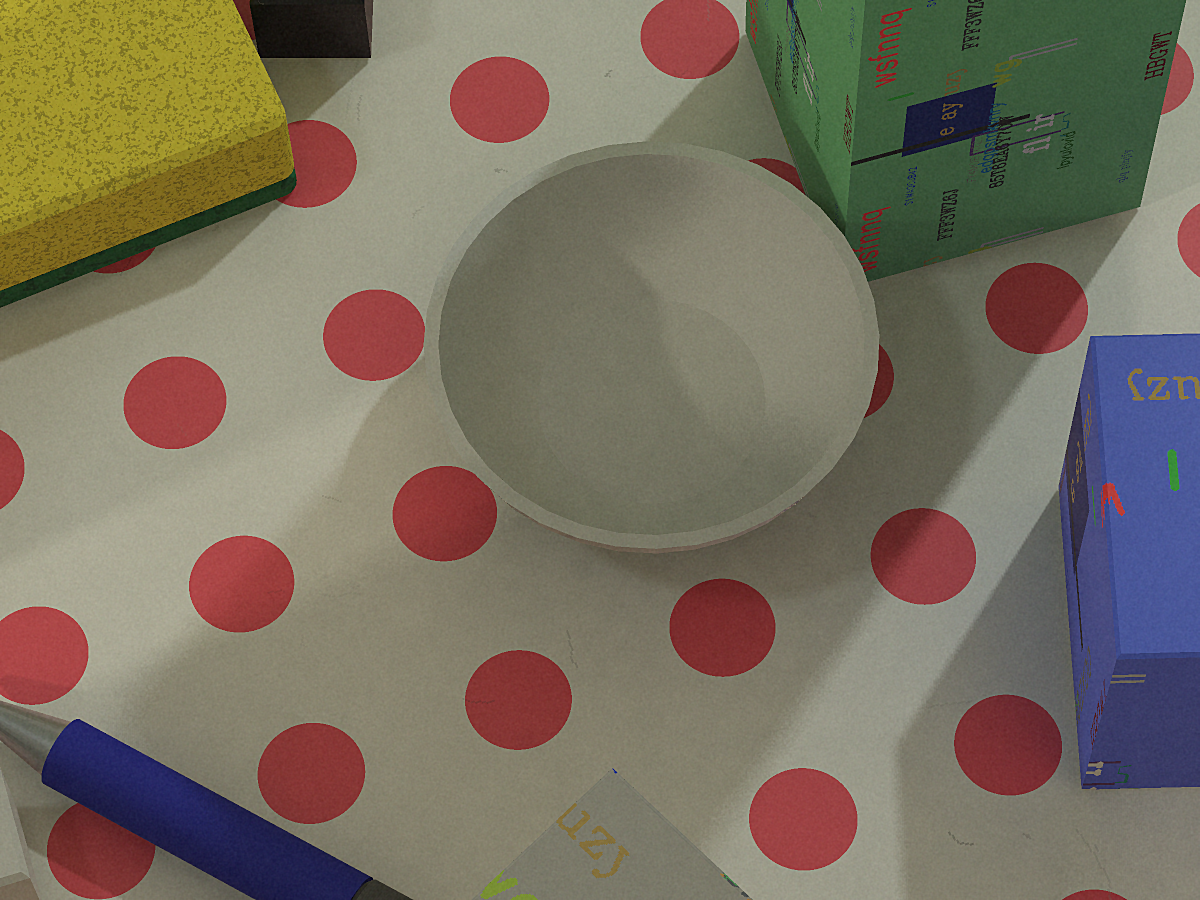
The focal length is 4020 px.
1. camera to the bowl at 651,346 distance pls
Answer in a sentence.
The camera is separated from the bowl at 651,346 by 84.7cm.
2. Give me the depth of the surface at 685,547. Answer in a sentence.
The surface at 685,547 lies at roughly 79.9cm from the camera.
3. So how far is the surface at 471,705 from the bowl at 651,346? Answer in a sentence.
The real-world distance between the surface at 471,705 and the bowl at 651,346 is approximately 8.8cm.
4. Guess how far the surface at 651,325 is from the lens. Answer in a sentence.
In camera coordinates, the surface at 651,325 has a depth of 84.9cm.
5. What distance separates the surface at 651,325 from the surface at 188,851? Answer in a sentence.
The distance of the surface at 651,325 from the surface at 188,851 is about 15.1cm.
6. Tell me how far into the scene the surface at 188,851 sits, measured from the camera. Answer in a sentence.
In camera coordinates, the surface at 188,851 has a depth of 79.3cm.
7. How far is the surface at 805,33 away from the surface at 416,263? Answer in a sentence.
A string stretched from the surface at 805,33 to the surface at 416,263 would measure 10.3cm.
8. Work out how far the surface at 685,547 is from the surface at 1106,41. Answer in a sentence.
Measured point to point, the surface at 685,547 and the surface at 1106,41 are 13.0cm apart.
